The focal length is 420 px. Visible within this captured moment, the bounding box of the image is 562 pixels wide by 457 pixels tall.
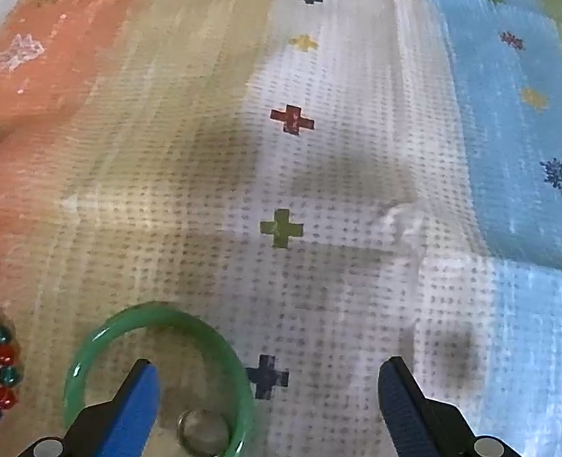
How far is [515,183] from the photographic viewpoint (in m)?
0.176

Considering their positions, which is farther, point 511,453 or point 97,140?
point 97,140

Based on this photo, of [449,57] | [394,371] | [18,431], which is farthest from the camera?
[449,57]

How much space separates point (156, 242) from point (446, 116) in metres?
0.149

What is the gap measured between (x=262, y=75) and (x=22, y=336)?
16.5 cm

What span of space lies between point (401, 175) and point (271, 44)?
103mm

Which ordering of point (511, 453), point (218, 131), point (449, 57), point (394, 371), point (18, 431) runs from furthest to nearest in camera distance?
point (449, 57)
point (218, 131)
point (18, 431)
point (394, 371)
point (511, 453)

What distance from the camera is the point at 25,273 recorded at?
0.512ft

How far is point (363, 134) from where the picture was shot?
7.23 inches

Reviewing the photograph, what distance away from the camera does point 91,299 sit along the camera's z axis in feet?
0.497

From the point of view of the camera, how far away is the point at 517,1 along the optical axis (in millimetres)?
261

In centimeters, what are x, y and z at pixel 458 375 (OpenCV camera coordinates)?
(6.6, 5.3, 13.6)

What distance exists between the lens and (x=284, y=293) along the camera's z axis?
0.494 feet

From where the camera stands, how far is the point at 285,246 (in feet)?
0.518

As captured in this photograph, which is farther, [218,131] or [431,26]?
[431,26]

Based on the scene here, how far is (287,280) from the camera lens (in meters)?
0.153

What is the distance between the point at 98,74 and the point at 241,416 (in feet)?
0.627

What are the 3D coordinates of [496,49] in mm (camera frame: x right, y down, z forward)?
(137, -118, 224)

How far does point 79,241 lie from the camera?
16.1 centimetres

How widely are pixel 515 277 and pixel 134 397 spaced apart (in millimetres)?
145

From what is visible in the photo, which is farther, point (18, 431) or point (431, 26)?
point (431, 26)

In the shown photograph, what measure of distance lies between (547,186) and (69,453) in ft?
0.716

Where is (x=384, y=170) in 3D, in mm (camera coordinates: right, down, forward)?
(44, -25, 174)
